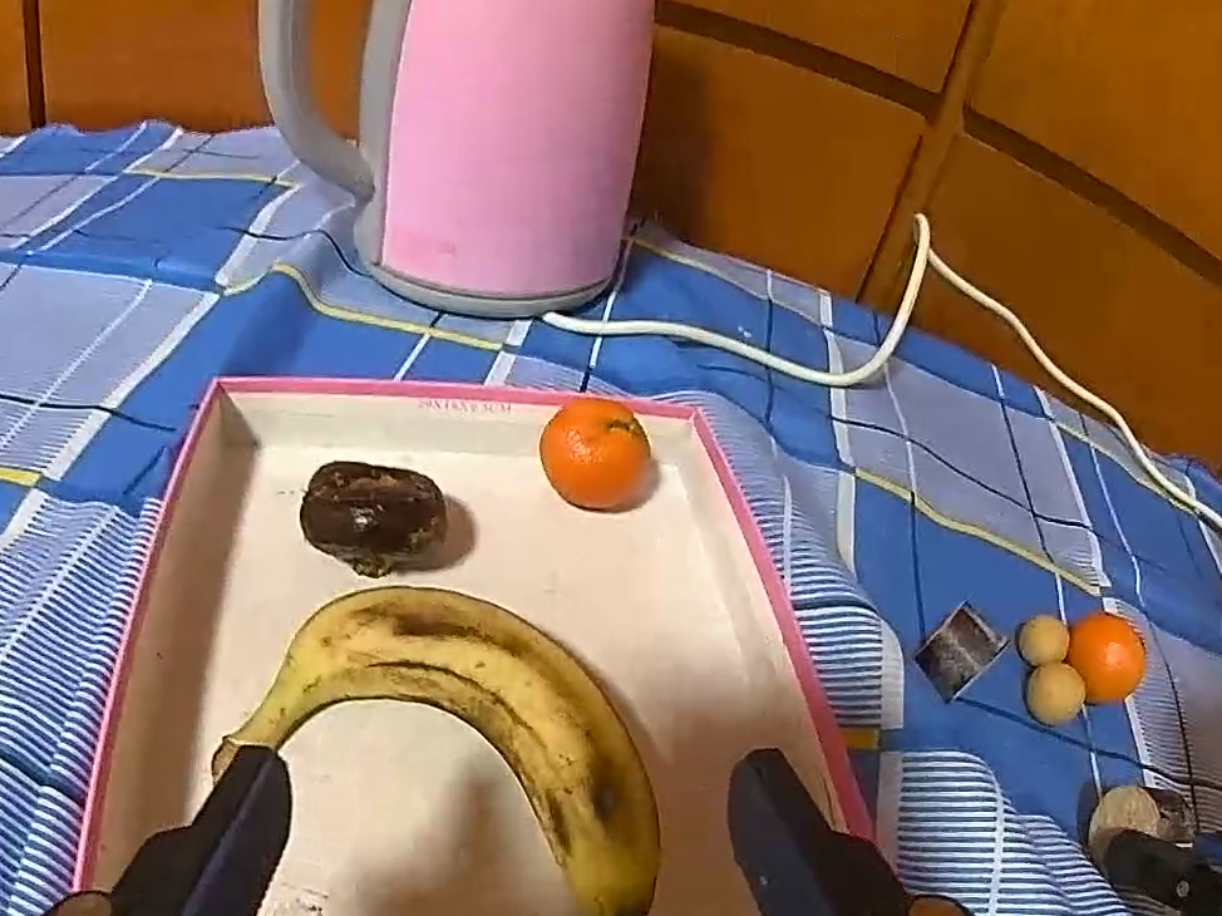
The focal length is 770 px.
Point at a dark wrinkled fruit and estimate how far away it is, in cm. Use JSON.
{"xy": [377, 515], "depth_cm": 22.3}
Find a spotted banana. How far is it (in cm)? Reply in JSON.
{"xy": [515, 694], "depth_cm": 19.5}
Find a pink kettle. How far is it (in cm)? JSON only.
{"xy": [502, 67], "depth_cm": 28.2}
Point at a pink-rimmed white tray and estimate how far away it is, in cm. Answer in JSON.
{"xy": [778, 606], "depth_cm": 22.8}
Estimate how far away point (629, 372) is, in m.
0.353
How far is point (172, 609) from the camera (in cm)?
21.1
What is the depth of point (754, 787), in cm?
10.4
